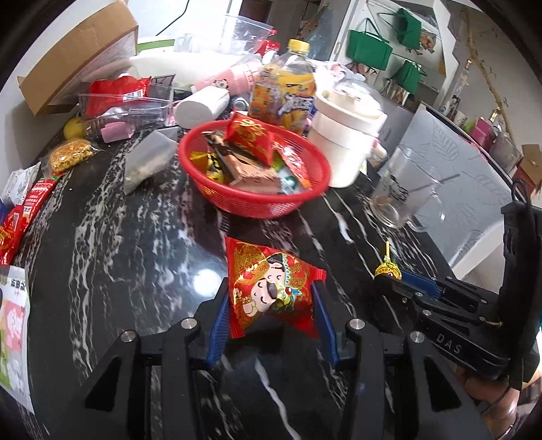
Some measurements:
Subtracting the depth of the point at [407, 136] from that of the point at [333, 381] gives -41.3 cm.
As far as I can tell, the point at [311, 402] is 11.5 cm from the camera.
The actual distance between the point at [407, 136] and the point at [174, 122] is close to 67.1 cm.
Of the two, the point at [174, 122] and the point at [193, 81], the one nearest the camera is the point at [174, 122].
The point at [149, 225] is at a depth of 19.3 cm.
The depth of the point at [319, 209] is 27.5 cm.
